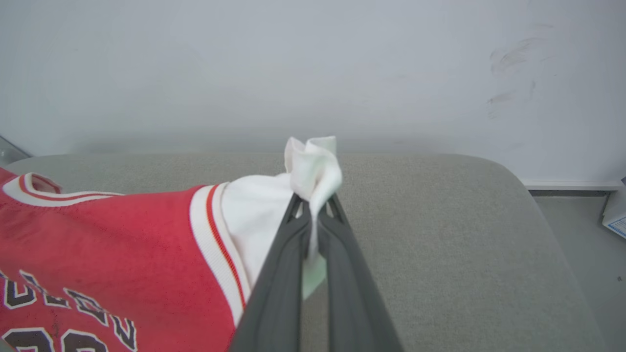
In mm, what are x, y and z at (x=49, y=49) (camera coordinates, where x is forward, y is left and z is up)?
(396, 471, 222)

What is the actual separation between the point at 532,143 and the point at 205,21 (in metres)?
0.680

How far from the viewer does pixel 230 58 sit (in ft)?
1.331

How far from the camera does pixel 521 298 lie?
10.18 inches

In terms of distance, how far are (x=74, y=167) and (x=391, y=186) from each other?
569 millimetres

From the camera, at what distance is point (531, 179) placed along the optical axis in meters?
0.558

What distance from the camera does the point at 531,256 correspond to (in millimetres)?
288

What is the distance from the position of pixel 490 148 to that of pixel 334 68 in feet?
1.286

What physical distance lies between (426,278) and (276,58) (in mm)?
394

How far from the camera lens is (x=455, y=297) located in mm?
263

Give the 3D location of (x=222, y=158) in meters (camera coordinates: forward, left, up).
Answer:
(0.410, 0.152, 0.025)

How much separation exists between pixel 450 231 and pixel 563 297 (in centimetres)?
14.2

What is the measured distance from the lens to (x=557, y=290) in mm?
262

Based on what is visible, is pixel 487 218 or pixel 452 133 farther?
pixel 452 133

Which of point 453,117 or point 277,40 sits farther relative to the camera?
point 453,117

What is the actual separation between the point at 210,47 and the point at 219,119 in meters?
0.142

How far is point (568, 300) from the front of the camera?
0.838ft

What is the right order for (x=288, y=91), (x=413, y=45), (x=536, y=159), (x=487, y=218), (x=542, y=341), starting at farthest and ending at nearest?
1. (x=536, y=159)
2. (x=288, y=91)
3. (x=413, y=45)
4. (x=487, y=218)
5. (x=542, y=341)

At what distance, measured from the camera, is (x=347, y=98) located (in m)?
0.450

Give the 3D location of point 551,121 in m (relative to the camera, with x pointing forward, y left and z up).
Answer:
(0.455, -0.483, 0.103)

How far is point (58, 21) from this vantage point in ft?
1.192

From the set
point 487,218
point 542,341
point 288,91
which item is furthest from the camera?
point 288,91
